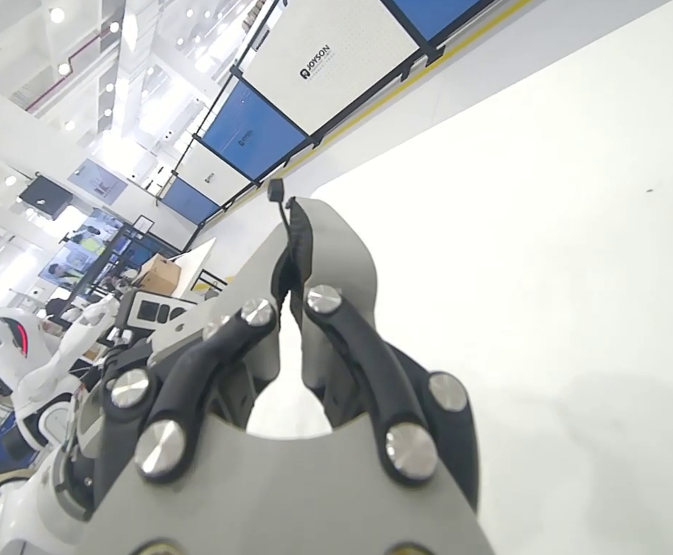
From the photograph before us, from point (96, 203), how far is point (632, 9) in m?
4.912

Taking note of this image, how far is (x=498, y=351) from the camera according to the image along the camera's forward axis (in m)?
0.266

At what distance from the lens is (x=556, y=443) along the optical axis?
22.0cm

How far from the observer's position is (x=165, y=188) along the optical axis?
4.481 m

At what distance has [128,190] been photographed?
394.0 cm

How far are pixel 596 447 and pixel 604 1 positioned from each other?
1973 mm

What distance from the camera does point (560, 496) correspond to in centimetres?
20.9

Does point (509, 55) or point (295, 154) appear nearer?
point (509, 55)

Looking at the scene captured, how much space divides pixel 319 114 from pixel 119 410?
125.92 inches

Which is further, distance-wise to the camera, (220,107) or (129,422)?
(220,107)

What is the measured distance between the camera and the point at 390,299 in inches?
14.91

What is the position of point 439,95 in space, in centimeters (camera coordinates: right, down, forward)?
(64.6, -114.7, 188.4)

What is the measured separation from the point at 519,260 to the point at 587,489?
0.493ft

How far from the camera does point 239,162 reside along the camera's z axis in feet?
12.210

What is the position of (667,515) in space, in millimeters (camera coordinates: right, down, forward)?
(149, 104, 178)

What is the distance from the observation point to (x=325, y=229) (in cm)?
10.9

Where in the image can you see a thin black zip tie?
(274,192)

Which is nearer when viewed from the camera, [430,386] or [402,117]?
[430,386]
